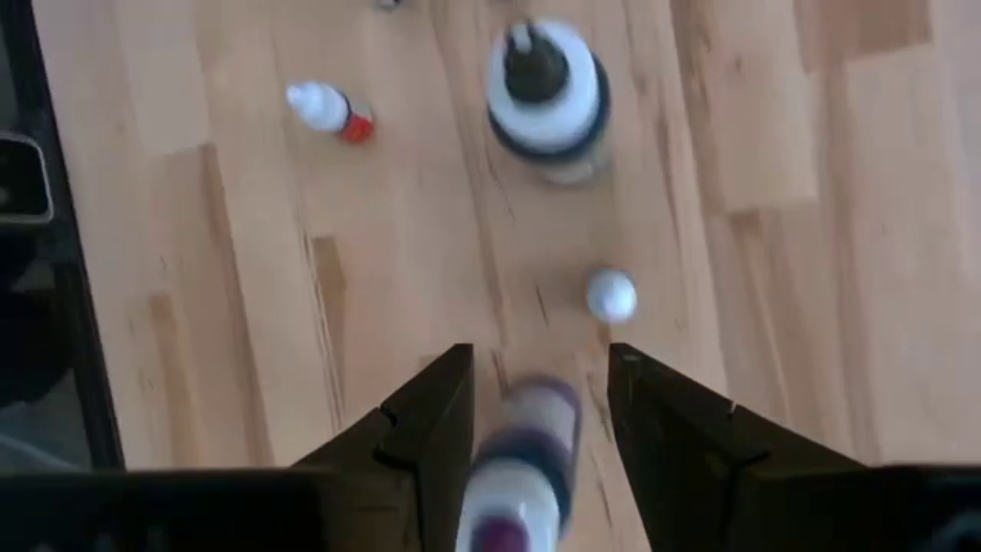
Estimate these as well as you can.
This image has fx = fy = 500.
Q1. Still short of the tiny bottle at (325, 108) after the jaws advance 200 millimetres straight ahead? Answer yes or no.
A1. No.

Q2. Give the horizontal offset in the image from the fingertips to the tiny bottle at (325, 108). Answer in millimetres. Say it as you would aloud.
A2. Seventy-eight millimetres to the left.

